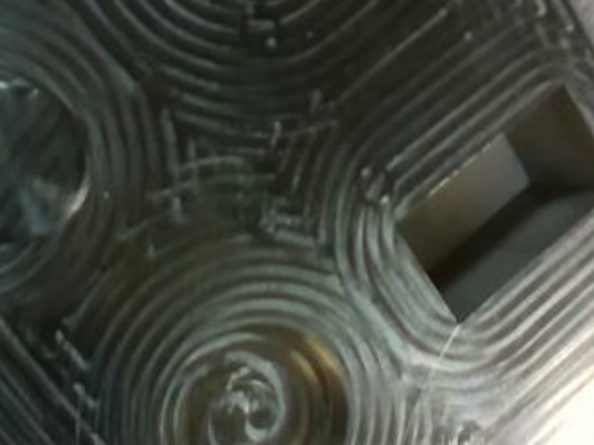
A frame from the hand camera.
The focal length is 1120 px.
Prompt: Is it the case that the spot at (177, 355) is closer to the camera than the spot at (528, 300)?
Response: yes

Prompt: Which one is closer to the lens, the spot at (582, 107) or the spot at (11, 265), in this image?
Response: the spot at (11, 265)

Prompt: Camera distance of the spot at (87, 78)? (Unit: millimetres)
Response: 159mm

